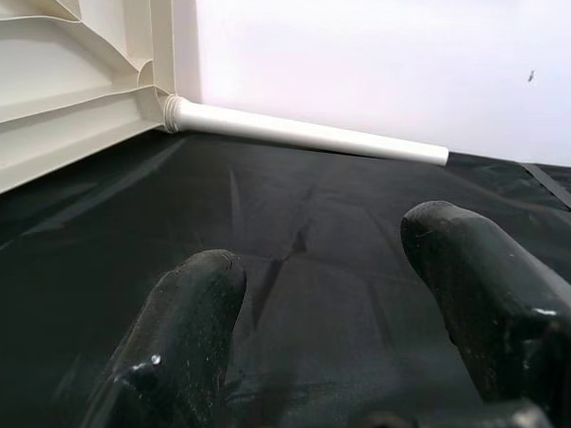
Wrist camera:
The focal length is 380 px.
<question>how far away is the point at (451, 157) from the camera in this shot
Give it in inches.</question>
<answer>21.1 inches.</answer>
<question>What distance is there between the point at (29, 14) and the point at (287, 376)? Give it in inches.</question>
<answer>12.8 inches.</answer>
<question>Tell me if the point at (299, 76) is farther away than the point at (287, 376).</question>
<answer>Yes.</answer>
